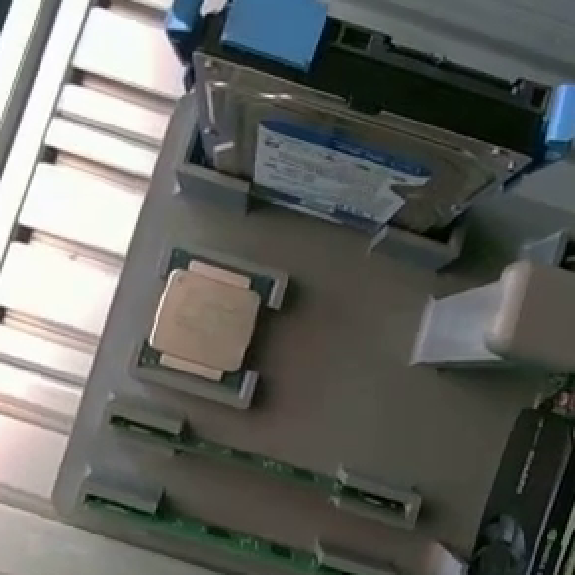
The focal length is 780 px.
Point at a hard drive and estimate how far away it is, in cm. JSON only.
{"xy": [366, 133], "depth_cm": 23.5}
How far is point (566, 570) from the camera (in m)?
0.292
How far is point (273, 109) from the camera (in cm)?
24.0
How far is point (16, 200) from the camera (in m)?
0.370
